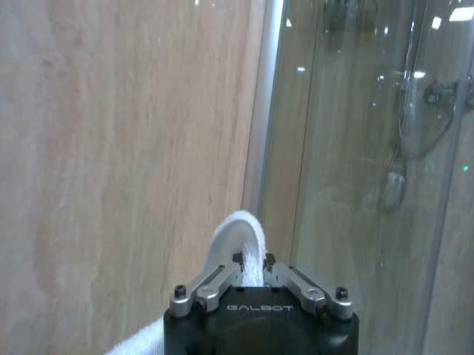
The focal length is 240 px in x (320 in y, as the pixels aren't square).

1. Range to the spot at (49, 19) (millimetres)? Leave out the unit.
195
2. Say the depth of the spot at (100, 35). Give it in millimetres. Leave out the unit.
232
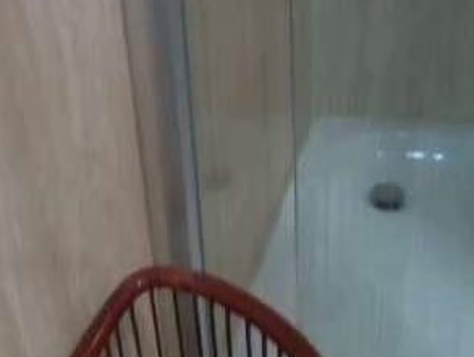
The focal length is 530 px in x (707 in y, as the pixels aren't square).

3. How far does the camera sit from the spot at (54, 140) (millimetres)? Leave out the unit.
350
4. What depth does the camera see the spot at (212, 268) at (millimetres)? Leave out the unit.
485
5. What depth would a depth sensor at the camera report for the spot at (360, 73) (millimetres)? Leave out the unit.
400
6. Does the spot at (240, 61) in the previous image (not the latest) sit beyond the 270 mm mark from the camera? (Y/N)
Y
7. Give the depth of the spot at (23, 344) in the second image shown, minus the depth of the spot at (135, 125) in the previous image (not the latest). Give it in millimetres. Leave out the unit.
57
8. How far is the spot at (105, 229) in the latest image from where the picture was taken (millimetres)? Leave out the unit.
420
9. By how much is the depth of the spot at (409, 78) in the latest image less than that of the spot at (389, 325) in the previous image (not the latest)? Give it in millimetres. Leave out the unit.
66
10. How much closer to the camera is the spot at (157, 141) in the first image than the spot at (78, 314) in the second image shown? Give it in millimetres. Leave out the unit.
80
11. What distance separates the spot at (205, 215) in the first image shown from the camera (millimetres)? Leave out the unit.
432
